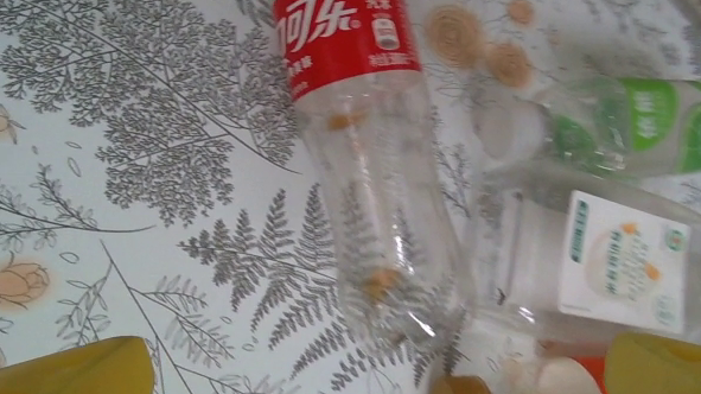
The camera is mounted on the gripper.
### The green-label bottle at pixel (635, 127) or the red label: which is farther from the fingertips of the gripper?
the green-label bottle

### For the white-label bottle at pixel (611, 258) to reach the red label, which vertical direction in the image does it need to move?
up

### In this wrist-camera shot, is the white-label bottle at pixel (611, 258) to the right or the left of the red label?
right

